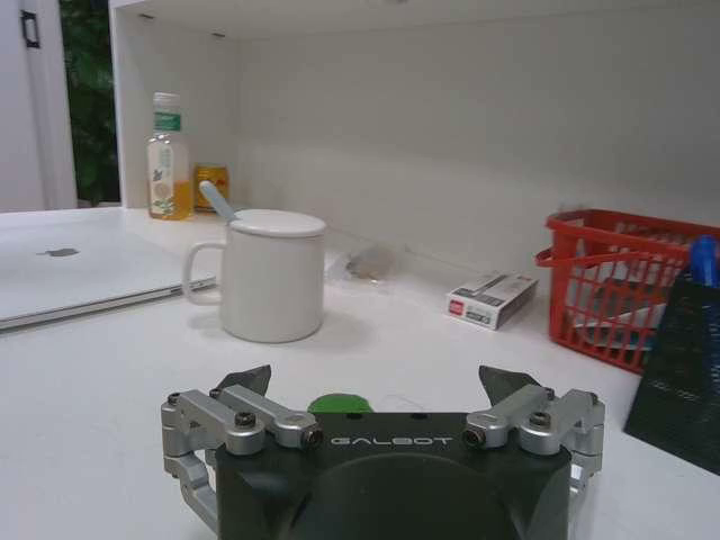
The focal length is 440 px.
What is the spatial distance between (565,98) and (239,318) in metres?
0.452

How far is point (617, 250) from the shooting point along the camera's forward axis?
355mm

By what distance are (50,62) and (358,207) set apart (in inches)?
72.53

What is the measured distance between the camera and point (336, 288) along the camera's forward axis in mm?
508

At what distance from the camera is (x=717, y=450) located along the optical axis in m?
0.260

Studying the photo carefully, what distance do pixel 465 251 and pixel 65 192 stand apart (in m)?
2.061

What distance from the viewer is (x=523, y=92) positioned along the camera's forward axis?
54.8cm

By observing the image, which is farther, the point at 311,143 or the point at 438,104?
the point at 311,143

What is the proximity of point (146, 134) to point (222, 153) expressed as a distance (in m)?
0.162

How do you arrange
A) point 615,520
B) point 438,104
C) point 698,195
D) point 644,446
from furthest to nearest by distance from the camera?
point 438,104 > point 698,195 > point 644,446 > point 615,520

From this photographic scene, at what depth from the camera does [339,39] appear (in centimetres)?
72.0

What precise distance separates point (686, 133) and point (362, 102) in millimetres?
441

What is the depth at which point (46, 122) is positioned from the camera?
6.193ft

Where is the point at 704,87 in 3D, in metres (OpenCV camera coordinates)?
(0.351, -0.187, 0.436)

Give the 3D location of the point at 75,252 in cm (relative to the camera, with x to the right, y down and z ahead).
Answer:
(-31.6, -2.4, 49.8)

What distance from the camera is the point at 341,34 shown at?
2.339 ft

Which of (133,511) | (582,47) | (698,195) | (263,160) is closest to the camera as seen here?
(133,511)

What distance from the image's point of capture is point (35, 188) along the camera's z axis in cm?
193.2

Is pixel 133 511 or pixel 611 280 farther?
pixel 611 280

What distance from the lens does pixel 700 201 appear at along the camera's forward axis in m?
0.454

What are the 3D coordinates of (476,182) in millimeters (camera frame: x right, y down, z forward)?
(169, -126, 608)

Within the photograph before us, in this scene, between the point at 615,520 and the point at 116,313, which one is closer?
the point at 615,520

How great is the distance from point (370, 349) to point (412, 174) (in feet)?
1.237
